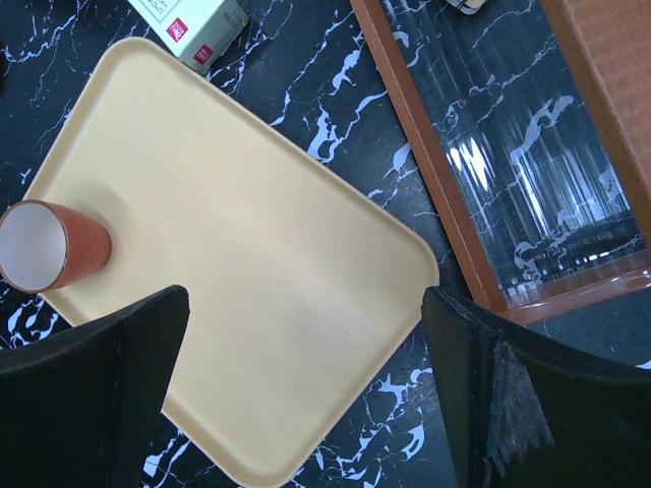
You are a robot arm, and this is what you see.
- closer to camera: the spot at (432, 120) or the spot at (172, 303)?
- the spot at (172, 303)
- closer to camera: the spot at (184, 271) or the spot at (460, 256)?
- the spot at (460, 256)
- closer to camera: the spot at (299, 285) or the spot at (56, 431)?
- the spot at (56, 431)
